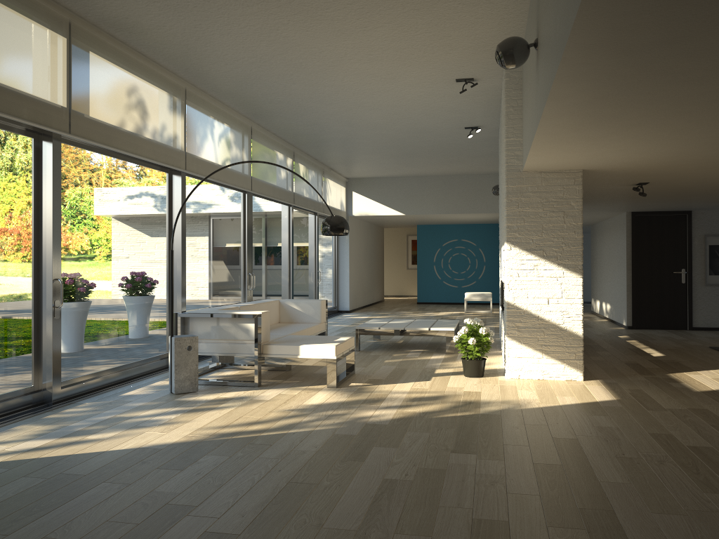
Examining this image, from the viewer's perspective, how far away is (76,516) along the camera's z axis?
8.74 feet

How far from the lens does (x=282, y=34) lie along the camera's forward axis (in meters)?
5.33

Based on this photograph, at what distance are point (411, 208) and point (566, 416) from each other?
970cm

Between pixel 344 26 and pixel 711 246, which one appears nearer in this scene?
pixel 344 26

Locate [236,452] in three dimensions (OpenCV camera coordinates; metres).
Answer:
(-0.70, 1.10, 3.57)

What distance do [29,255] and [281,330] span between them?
2.70 m

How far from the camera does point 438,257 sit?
17.1 meters

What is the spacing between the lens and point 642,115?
3.68 metres

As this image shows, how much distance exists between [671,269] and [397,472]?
28.3ft

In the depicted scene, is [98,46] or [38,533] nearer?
[38,533]

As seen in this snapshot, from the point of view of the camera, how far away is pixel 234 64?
6.13 meters

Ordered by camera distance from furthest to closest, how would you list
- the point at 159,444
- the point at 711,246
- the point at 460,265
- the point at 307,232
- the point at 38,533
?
1. the point at 460,265
2. the point at 307,232
3. the point at 711,246
4. the point at 159,444
5. the point at 38,533

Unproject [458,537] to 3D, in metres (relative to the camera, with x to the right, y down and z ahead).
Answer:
(0.39, 1.08, 2.44)

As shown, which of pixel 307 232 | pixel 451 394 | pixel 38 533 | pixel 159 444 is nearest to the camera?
pixel 38 533

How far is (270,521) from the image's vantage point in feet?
8.56

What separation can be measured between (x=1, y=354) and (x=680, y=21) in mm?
4596

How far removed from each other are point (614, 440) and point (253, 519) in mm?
2315

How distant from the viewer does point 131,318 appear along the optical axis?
592cm

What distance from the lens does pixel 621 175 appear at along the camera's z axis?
612 centimetres

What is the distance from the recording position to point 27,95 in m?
4.39

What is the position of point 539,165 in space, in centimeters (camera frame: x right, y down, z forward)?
(159, -85, 550)

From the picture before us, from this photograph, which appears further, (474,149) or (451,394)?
(474,149)

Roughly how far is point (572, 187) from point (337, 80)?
8.82 ft
